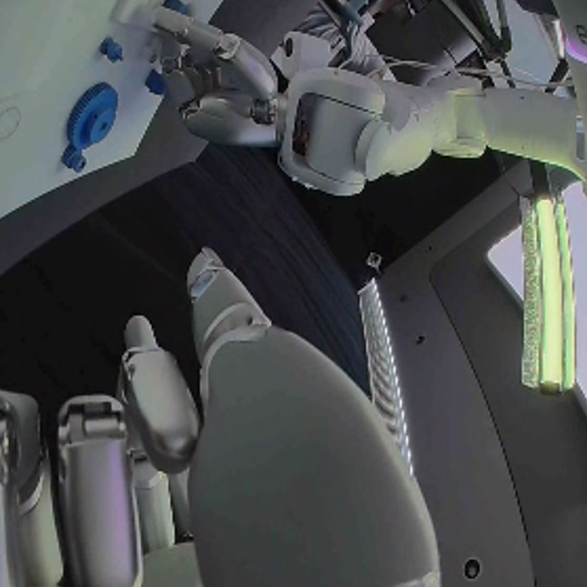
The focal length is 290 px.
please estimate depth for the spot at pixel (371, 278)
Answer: I'd estimate 311 cm.
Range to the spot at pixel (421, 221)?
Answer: The camera is 283 cm from the spot at pixel (421, 221).
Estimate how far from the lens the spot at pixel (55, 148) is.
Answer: Roughly 20 cm from the viewpoint.
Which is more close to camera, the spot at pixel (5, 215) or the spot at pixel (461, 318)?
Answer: The spot at pixel (5, 215) is nearer the lens.
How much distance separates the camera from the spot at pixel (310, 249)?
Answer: Close to 250 cm.
